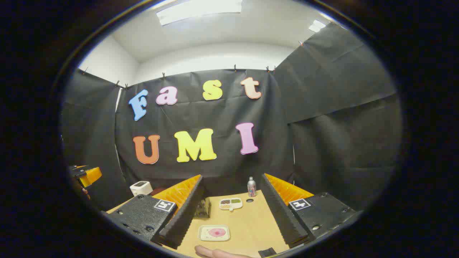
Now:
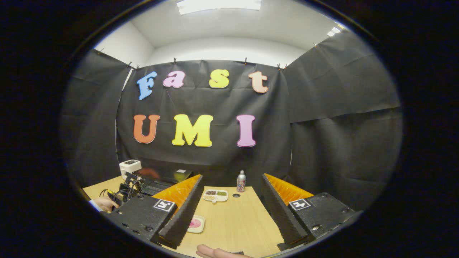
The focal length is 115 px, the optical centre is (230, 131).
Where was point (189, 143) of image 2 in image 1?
[194, 158]
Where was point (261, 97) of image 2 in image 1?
[256, 103]
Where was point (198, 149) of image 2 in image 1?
[204, 163]
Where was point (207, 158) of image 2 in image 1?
[214, 170]
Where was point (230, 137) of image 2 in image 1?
[233, 146]
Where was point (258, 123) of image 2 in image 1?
[257, 129]
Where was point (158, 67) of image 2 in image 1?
[148, 84]
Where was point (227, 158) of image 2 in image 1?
[234, 167]
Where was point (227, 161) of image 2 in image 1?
[234, 169]
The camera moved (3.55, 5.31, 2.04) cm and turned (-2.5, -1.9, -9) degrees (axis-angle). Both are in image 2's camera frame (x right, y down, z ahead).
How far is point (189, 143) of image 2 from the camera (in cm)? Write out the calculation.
Same point in image 1: (194, 158)
Lens distortion: too large to triangulate
Depth ≈ 88.3 cm
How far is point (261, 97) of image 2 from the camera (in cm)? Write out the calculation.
Same point in image 1: (256, 103)
Lens distortion: too large to triangulate
Depth ≈ 92.3 cm
